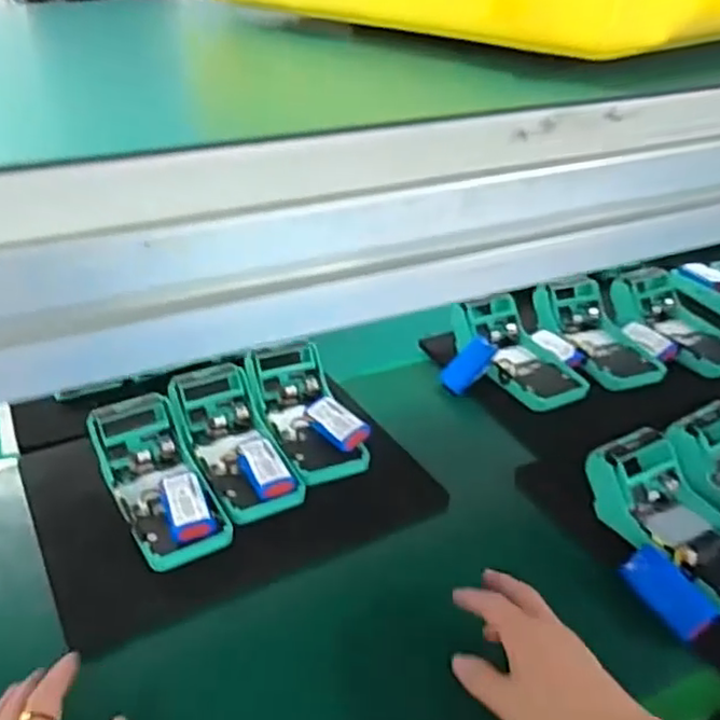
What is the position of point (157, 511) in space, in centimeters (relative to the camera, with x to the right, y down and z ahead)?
(-17.6, 13.2, 56.8)

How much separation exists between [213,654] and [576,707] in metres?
0.266

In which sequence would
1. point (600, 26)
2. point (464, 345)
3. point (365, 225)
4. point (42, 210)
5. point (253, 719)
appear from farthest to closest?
point (464, 345) → point (253, 719) → point (600, 26) → point (365, 225) → point (42, 210)

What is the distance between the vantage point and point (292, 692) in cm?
49.5

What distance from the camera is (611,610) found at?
1.751ft

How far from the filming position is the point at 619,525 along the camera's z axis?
0.579m

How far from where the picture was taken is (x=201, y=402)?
65.6 centimetres

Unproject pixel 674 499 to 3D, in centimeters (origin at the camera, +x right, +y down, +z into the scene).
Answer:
(27.5, 12.4, 60.8)

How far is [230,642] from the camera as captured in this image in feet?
1.695

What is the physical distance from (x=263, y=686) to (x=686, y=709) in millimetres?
303

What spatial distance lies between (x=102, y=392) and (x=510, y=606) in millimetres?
508

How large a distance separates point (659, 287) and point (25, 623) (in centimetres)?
85.2

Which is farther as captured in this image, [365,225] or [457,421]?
[457,421]

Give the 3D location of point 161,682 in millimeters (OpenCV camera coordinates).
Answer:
(-145, 235, 469)

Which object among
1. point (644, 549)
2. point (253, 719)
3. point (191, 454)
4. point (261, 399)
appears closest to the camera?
point (253, 719)

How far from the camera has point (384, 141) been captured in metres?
0.194

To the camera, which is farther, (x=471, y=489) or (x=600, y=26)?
(x=471, y=489)

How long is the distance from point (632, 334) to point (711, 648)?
436 mm

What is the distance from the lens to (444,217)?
207 millimetres

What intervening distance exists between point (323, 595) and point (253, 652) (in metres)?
0.080

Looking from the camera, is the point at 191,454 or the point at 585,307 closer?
the point at 191,454

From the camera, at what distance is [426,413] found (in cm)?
76.7

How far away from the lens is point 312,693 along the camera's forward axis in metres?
0.496
